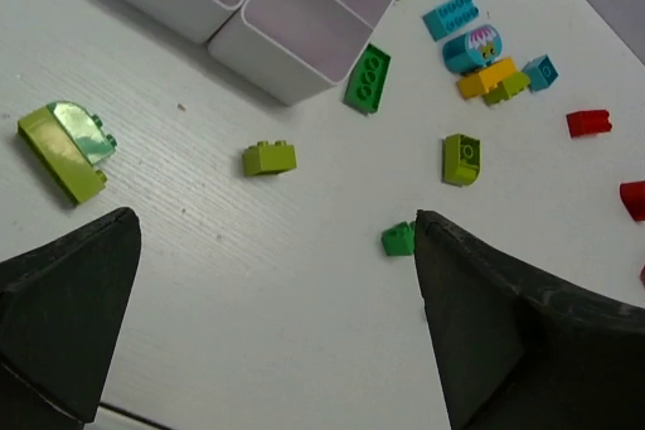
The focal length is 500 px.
**Question:** Sideways bump of the small green brick seen at [365, 87] with the gripper: trailing edge is left or right, camera view?
**Answer:** left

**Question:** If I nudge the small green brick seen at [365, 87] horizontally to increase its separation from the gripper, does it move right or left?
**Answer:** right

